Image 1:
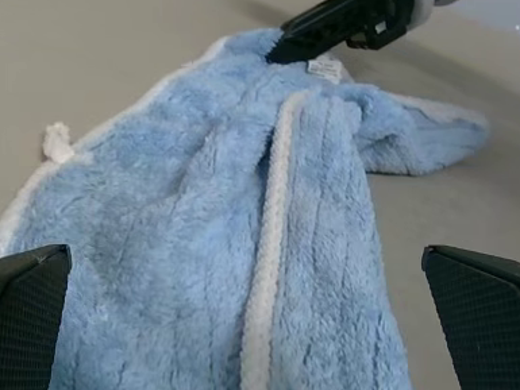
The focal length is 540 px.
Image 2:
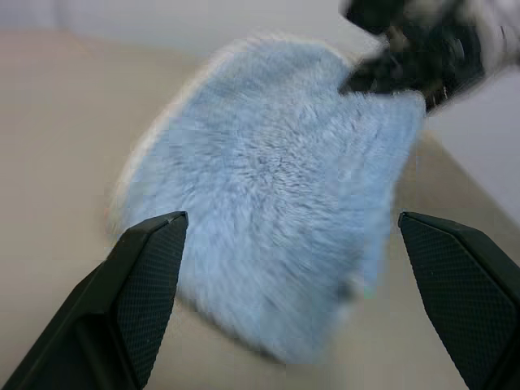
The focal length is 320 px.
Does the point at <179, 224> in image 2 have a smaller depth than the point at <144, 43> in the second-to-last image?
yep
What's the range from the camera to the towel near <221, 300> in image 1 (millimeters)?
164 mm
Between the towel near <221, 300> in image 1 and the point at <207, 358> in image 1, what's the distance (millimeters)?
23 mm
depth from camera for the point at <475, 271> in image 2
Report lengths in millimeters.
69 mm
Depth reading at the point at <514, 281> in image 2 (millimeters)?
63 mm
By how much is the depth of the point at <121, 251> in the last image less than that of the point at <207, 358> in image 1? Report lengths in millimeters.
73 mm
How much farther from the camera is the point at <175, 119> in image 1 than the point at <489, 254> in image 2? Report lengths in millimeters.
168 mm
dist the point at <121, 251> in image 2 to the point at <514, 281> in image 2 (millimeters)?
82 mm
